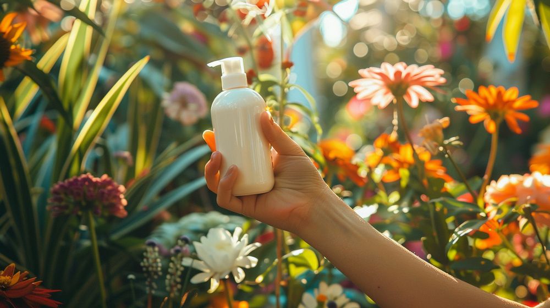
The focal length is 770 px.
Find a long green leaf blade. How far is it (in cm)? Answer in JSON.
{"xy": [156, 208], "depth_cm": 121.0}
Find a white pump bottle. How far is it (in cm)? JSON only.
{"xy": [241, 130], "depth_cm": 86.1}
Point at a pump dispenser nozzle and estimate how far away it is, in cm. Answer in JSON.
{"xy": [231, 72], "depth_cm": 88.8}
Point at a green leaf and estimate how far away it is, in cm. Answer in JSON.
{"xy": [103, 114], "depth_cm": 109.0}
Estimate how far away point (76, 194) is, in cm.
97.3
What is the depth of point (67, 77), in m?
1.15
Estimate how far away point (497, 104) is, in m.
1.06
